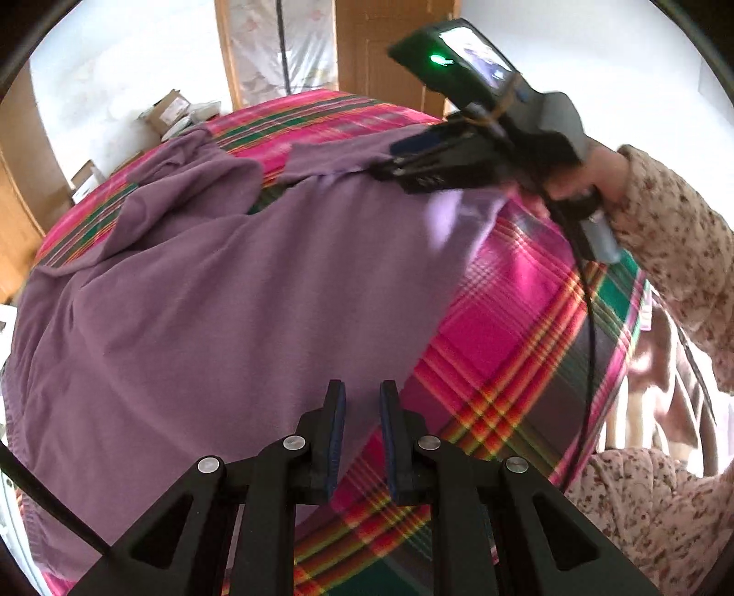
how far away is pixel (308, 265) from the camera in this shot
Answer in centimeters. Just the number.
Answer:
17.8
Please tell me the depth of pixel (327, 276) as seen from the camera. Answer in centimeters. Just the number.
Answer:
17.5
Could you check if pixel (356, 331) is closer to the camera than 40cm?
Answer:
yes
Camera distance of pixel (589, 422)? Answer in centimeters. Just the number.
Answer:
12.6
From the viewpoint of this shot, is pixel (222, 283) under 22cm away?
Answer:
yes
